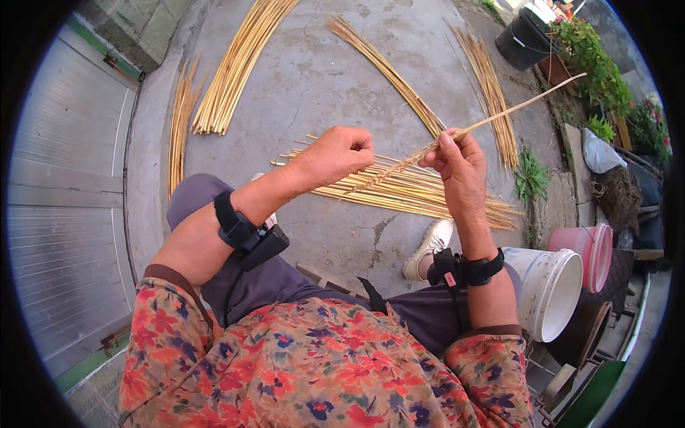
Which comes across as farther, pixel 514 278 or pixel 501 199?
pixel 501 199

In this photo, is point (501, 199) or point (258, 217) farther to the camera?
point (501, 199)

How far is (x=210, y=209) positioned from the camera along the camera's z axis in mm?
210

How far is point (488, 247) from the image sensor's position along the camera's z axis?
235mm

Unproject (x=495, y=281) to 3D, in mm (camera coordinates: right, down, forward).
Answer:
(205, 93, 232)

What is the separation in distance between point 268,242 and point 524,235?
3.517 feet

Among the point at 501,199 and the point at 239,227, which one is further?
the point at 501,199

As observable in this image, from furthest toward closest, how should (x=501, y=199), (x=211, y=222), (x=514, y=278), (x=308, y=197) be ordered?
(x=501, y=199) → (x=308, y=197) → (x=514, y=278) → (x=211, y=222)

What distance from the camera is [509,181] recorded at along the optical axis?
2.458 ft

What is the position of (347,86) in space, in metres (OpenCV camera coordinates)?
(0.016, -0.451, 0.697)

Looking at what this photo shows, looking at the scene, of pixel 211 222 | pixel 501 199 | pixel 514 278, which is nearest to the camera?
pixel 211 222

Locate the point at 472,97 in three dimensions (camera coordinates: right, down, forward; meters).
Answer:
(0.581, -0.514, 0.758)

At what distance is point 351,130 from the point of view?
24.8 cm

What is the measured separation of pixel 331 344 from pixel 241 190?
7.71 inches

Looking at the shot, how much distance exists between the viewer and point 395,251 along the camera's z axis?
2.327 feet

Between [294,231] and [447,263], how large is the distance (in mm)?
508

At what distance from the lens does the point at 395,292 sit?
711mm

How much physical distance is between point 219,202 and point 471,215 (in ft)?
0.966

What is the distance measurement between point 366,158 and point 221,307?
32.4 centimetres

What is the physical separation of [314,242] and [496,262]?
0.542m

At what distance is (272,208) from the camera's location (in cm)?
23.2

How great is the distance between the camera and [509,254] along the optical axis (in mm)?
653

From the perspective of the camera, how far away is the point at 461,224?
0.254 meters
